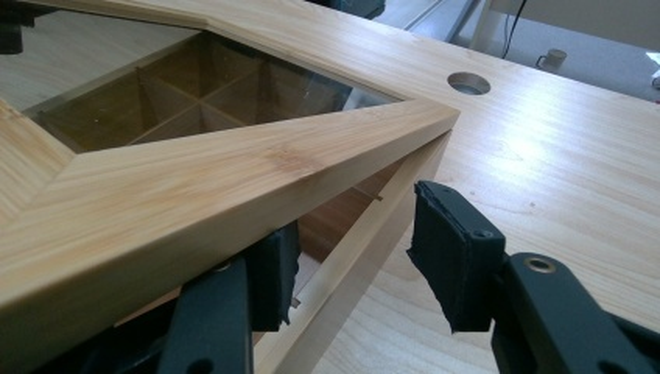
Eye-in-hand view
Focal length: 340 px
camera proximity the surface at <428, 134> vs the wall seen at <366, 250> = the wall seen at <366, 250>
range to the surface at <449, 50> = 449 millimetres
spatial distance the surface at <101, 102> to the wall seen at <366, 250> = 218 millimetres
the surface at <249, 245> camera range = 74 millimetres
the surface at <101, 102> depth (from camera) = 241 millimetres
